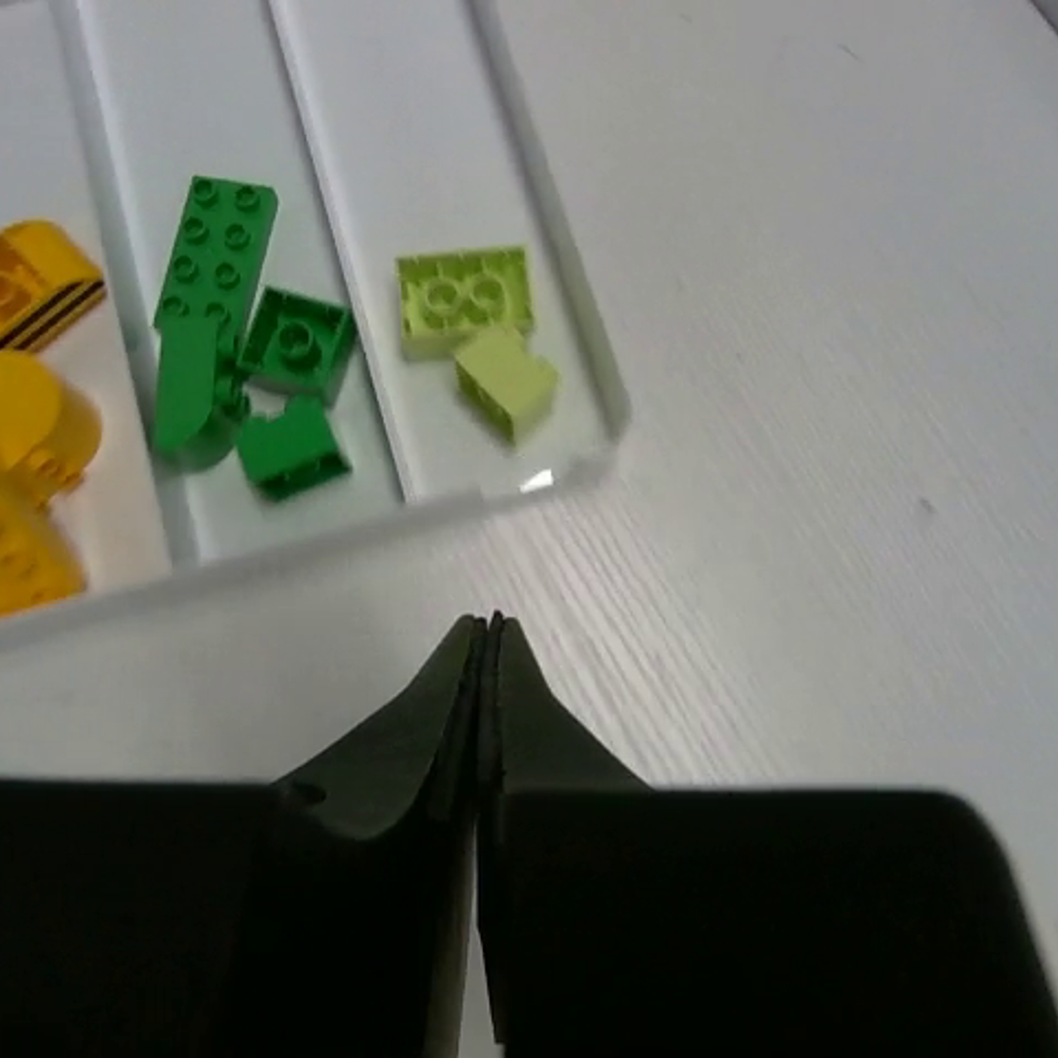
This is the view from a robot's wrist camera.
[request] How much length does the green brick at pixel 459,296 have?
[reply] Roughly 4.5 centimeters at its longest.
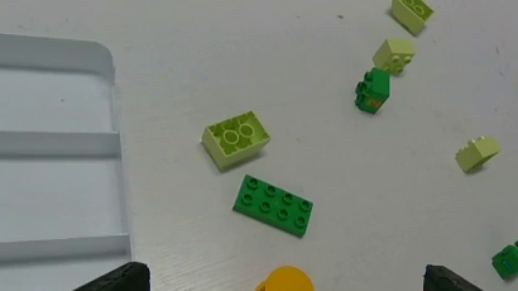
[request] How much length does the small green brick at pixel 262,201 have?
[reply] Roughly 6.2 centimeters at its longest.
